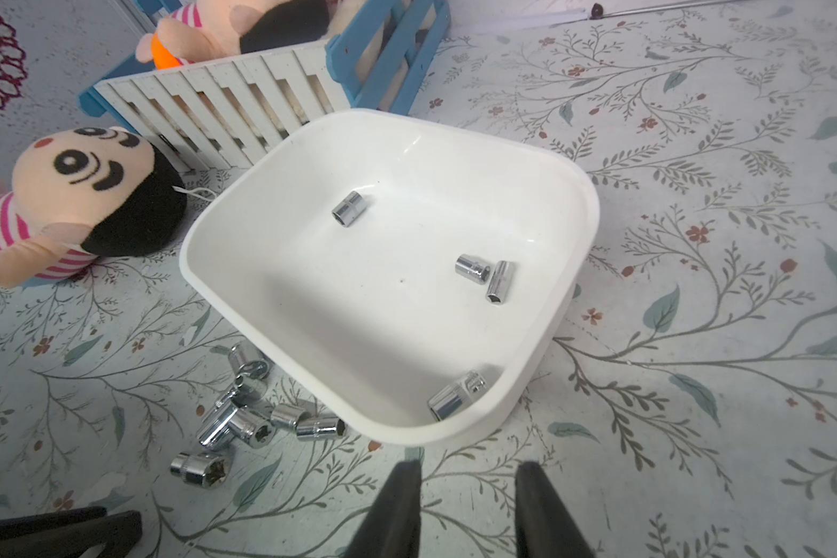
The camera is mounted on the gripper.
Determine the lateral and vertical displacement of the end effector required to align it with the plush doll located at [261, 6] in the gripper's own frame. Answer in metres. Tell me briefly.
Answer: Move the gripper 0.180 m left and 0.147 m up.
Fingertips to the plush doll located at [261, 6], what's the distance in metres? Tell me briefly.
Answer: The gap is 0.391 m.
